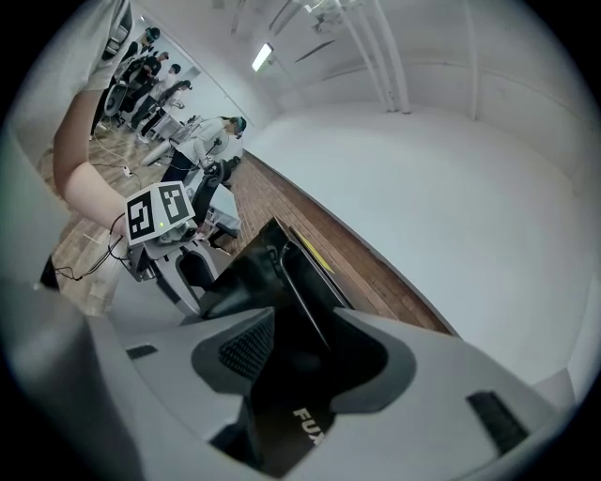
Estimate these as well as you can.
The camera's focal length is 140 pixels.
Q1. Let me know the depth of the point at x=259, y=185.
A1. 198.9 centimetres

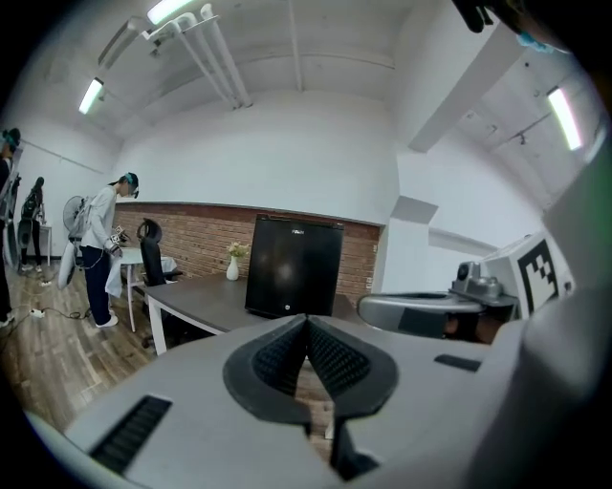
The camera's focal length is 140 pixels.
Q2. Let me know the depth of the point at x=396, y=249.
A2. 113.1 centimetres

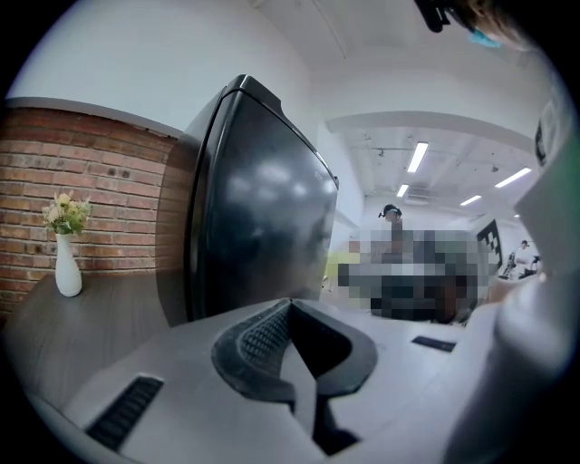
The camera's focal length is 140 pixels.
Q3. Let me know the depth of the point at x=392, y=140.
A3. 211.6 centimetres

